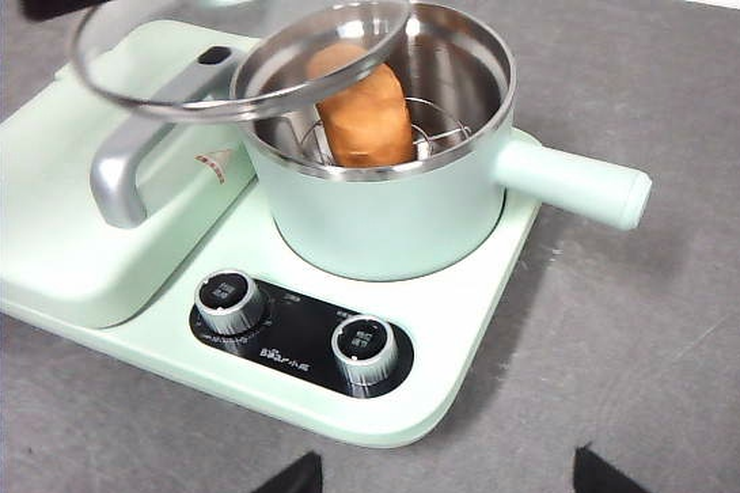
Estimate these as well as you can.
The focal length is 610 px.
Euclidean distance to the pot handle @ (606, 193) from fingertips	231mm
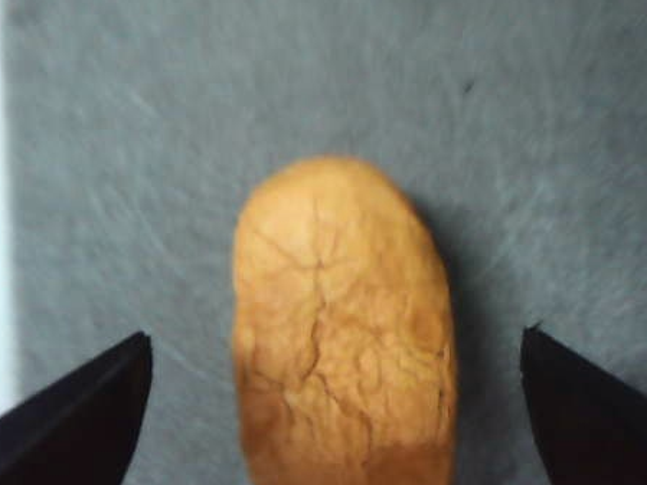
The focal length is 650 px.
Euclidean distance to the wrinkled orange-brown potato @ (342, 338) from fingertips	15mm
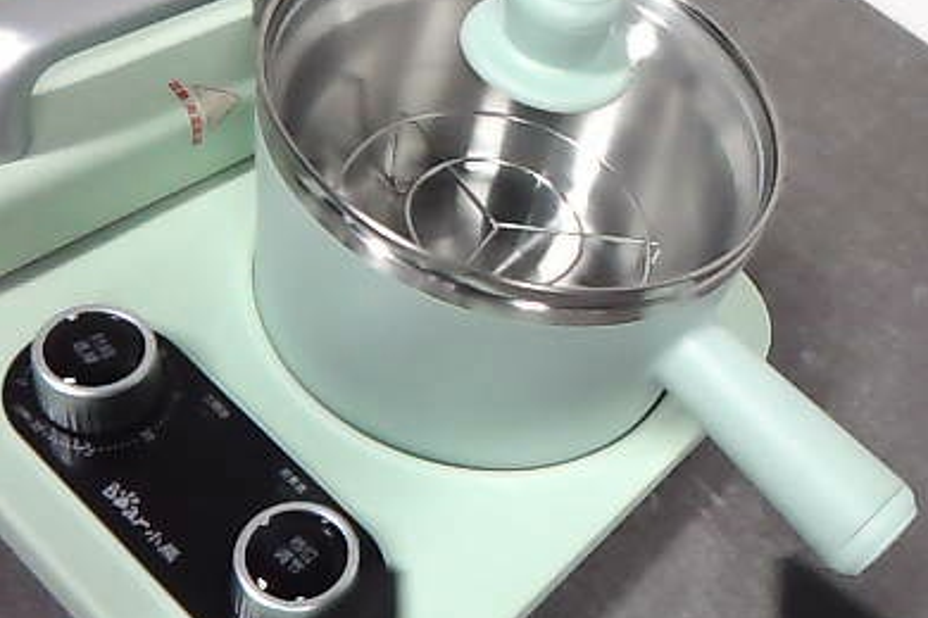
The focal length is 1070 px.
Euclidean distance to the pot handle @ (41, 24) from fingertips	266mm
